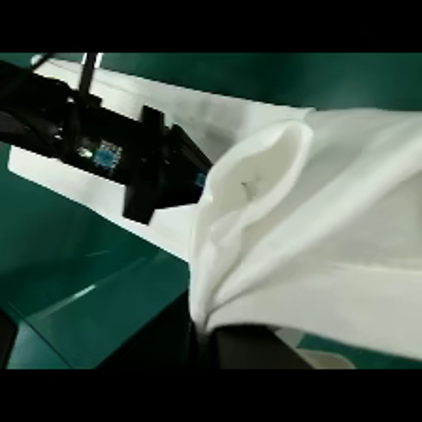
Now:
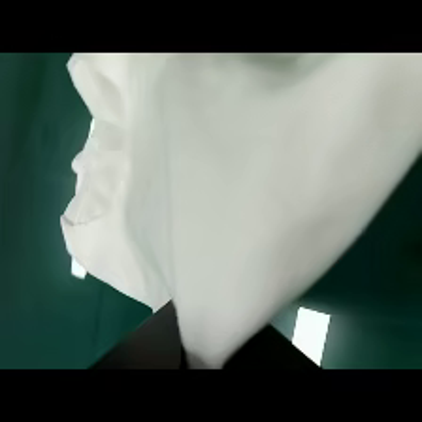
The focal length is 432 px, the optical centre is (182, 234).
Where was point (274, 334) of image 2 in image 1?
on the gripper
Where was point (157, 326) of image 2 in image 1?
on the gripper
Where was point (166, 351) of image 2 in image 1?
on the gripper
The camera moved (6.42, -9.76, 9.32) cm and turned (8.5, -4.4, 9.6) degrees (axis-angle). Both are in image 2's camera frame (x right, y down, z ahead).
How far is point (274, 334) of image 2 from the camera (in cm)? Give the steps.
In image 1: it moves with the camera, so can't triangulate
Estimated depth: about 11.9 cm
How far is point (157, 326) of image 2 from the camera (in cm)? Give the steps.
In image 1: it moves with the camera, so can't triangulate
Estimated depth: about 12.7 cm
